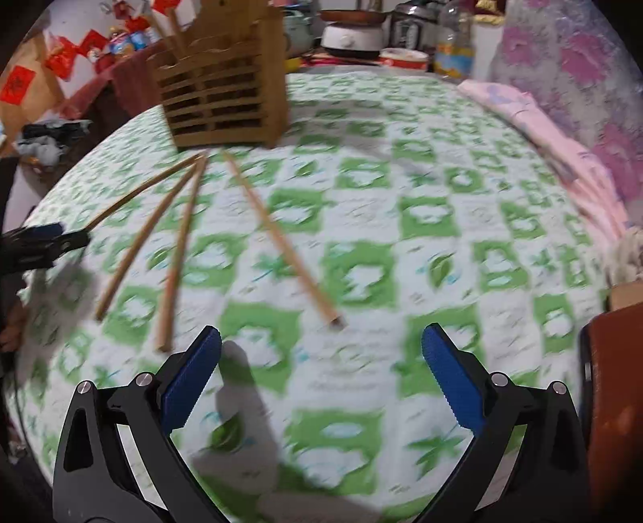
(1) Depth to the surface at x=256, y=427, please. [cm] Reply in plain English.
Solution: From the lens, the surface at x=256, y=427 is about 8.9 cm away.
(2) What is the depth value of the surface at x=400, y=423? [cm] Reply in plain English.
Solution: Looking through the camera, the surface at x=400, y=423 is about 8.8 cm away.
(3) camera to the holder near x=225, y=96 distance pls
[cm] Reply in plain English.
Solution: In this image, the depth of the holder near x=225, y=96 is roughly 19.9 cm.
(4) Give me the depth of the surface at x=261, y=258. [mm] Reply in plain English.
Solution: The surface at x=261, y=258 appears at a camera distance of 147 mm.
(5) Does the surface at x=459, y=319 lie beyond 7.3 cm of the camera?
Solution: yes
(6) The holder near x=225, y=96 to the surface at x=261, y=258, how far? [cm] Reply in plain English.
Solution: Straight-line distance, the holder near x=225, y=96 to the surface at x=261, y=258: 18.4 cm.
